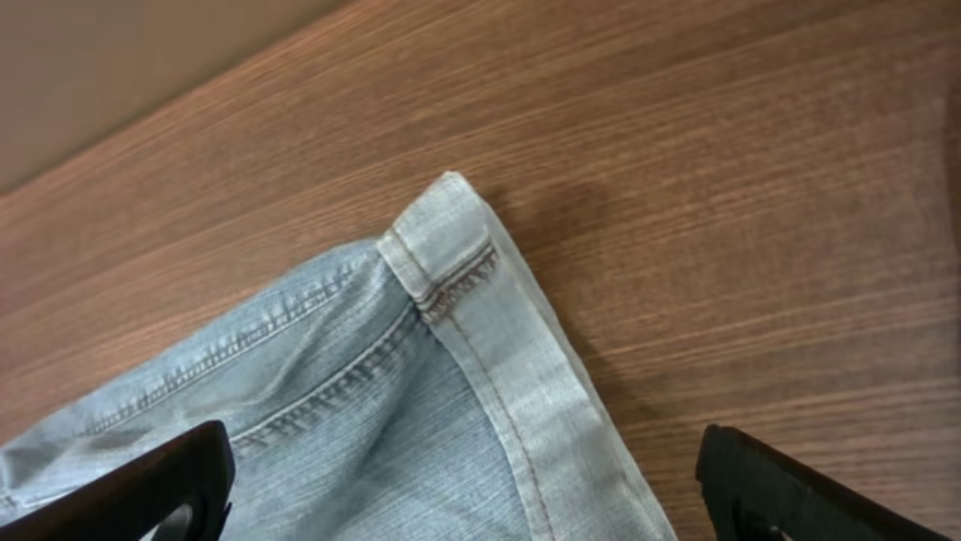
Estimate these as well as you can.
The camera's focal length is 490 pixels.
[INFO] side shift to align with the denim at pixel 392,382: Left: 1.3 in
